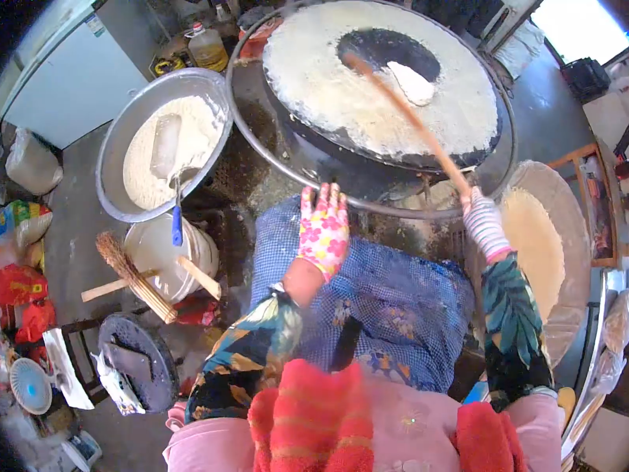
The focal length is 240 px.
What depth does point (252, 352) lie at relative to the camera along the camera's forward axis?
0.295 m

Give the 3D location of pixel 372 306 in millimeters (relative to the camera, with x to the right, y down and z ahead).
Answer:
(121, 146, 479)

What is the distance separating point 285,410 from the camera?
15.8 cm

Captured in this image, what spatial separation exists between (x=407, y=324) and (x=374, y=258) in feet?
0.558

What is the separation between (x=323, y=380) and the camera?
0.646 ft

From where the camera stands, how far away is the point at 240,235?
0.917m

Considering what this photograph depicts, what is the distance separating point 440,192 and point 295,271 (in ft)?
2.850

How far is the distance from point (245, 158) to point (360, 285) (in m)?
0.706

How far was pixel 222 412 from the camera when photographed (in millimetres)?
192

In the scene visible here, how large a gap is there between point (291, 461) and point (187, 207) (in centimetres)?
86.1

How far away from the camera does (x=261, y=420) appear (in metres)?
0.159

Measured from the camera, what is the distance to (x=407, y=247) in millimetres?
922

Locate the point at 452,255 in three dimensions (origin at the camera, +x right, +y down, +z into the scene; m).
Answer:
(0.570, 0.074, 0.885)

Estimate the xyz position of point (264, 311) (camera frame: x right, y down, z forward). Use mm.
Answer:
(-71, 104, 322)

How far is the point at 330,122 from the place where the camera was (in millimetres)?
420

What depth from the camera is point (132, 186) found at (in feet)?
2.133

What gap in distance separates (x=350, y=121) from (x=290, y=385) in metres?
0.432
